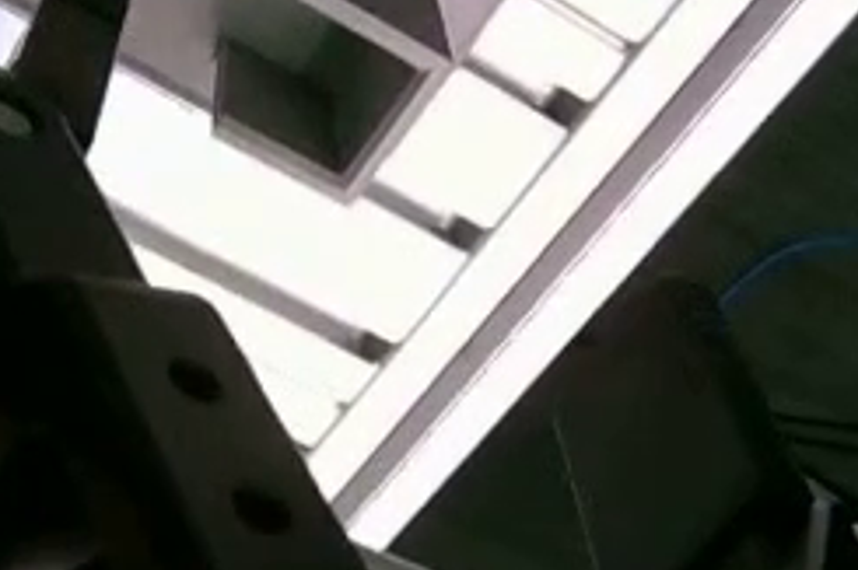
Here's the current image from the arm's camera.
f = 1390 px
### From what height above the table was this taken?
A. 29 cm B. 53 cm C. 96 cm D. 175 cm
A.

